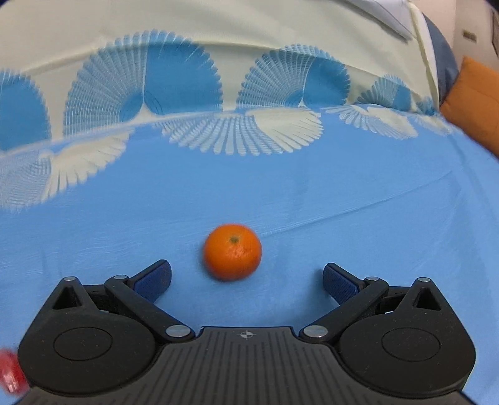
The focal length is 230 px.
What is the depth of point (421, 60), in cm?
50.1
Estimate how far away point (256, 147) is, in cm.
27.6
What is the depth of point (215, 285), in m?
0.140
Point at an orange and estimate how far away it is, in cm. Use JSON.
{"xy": [233, 248], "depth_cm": 13.4}
